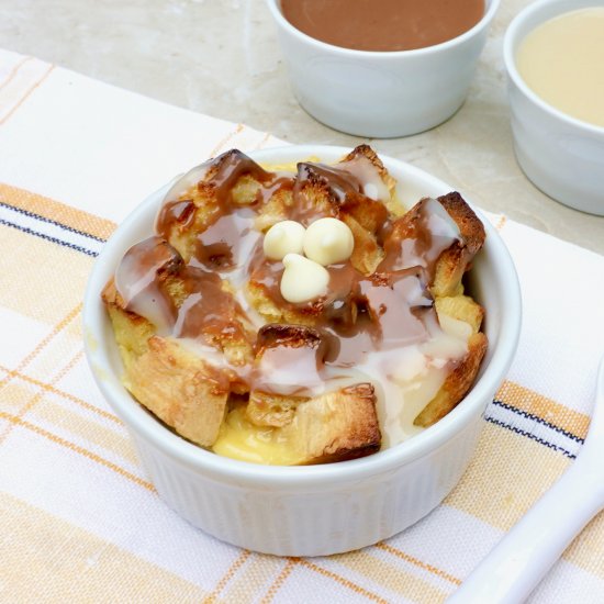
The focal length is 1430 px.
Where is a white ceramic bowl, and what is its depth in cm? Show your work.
Location: (331, 485)
Endpoints: (140, 453), (499, 383)
Span in the image = sqrt((499 - 140)**2 + (453 - 383)**2) = 366 px
Physical span ~ 8.6 cm
Distance = focal length * physical span / span in the image = 1430 * 8.6 / 366 = 33.6 cm
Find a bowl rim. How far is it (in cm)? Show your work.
Location: (300, 471)
Endpoints: (96, 379), (514, 349)
Span in the image = sqrt((514 - 96)**2 + (379 - 349)**2) = 419 px
Physical span ~ 9.5 cm
Distance = focal length * physical span / span in the image = 1430 * 9.5 / 419 = 32.4 cm
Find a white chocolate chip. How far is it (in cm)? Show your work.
Location: (328, 242)
Endpoints: (304, 242), (354, 241)
Span in the image = sqrt((354 - 304)**2 + (242 - 241)**2) = 50 px
Physical span ~ 1.2 cm
Distance = focal length * physical span / span in the image = 1430 * 1.2 / 50 = 34.3 cm
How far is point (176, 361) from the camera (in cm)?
32.4
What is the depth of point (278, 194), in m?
0.357
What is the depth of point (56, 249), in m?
0.423
